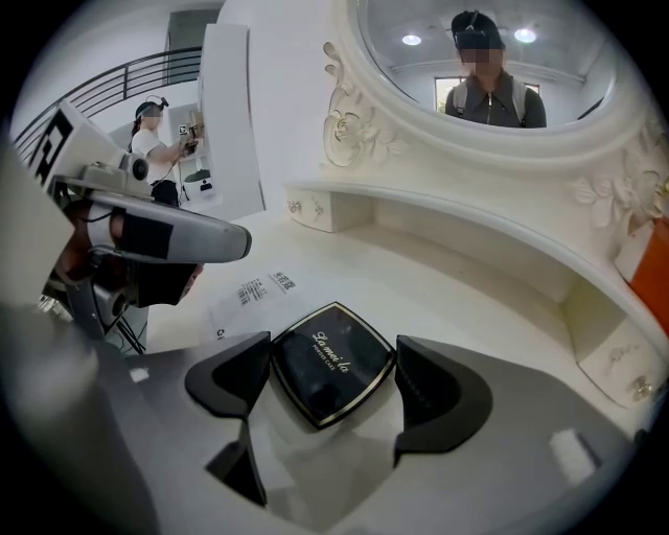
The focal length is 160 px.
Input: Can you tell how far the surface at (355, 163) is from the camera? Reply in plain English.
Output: 0.295 m or so.
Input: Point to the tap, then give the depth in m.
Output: The camera can't see the tap from here.
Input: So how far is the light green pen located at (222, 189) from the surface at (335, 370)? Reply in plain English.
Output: I can't answer that: there isn't a light green pen in the photo.
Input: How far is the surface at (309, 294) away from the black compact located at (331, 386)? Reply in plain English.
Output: Around 0.096 m.
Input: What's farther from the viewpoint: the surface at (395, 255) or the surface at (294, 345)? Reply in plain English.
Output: the surface at (395, 255)
